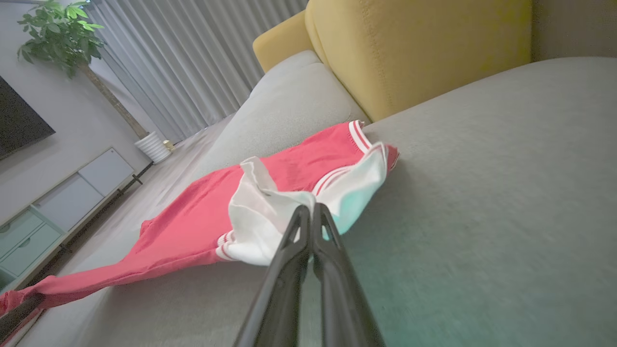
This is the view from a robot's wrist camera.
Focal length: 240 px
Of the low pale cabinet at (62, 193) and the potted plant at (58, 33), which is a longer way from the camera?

The potted plant.

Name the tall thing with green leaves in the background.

a potted plant

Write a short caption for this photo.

A gripper reaches toward a red and white garment lying on a grey sofa.

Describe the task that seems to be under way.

The gripper seems to be picking up a piece of clothing from the sofa.

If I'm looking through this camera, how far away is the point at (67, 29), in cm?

Around 240 centimeters.

